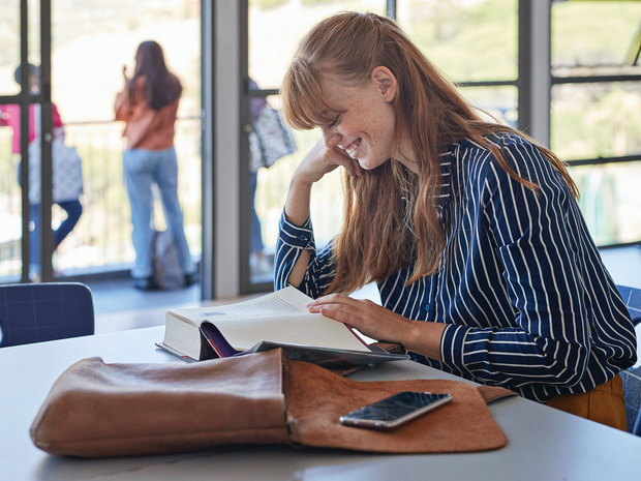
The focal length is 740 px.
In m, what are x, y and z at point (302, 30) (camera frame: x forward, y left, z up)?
(4.57, 0.11, 1.30)

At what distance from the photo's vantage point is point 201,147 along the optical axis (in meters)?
4.22

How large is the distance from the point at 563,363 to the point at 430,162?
46 cm

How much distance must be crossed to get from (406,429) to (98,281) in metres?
4.07

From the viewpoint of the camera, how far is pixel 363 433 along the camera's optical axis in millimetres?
886

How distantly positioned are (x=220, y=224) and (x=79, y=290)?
251 cm

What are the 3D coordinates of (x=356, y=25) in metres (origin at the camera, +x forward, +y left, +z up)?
(1.43, -0.07, 0.42)

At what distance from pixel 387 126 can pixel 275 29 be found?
3109 mm

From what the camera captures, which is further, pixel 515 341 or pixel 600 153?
pixel 600 153

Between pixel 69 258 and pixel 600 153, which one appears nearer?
pixel 69 258

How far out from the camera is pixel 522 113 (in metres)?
5.20

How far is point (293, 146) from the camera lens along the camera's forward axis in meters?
4.44

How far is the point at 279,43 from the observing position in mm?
4387

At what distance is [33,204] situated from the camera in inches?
149

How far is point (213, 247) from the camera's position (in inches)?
165

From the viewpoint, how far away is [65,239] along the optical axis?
14.6ft

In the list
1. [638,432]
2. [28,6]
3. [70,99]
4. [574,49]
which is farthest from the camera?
[574,49]

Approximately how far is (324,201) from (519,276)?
3.75 m

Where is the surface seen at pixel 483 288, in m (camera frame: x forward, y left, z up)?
(1.34, -0.30, -0.09)

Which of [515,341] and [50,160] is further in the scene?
[50,160]

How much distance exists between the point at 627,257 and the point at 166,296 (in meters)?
3.16

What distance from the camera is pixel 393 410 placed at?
940mm

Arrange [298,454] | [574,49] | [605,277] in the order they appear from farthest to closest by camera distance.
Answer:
[574,49] > [605,277] > [298,454]
